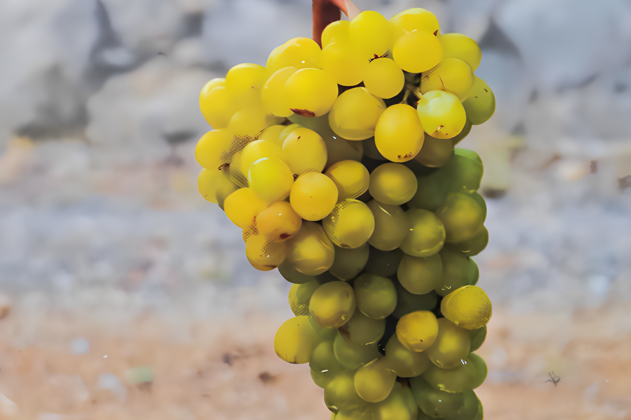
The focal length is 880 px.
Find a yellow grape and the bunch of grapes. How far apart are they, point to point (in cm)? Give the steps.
Yellow grape: pixel (311, 249), depth ≈ 29.2 cm
Bunch of grapes: pixel (369, 229), depth ≈ 29.5 cm
Difference in the image plane ≈ 2.0 cm
Depth difference = 29.5 - 29.2 = 0.3 cm
Straight-line distance = √(difference in the image plane² + depth difference²) = √(2.0² + 0.3²) = 2.0 cm
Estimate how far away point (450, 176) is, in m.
0.319
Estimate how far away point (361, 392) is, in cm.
31.2
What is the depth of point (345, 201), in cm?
29.7
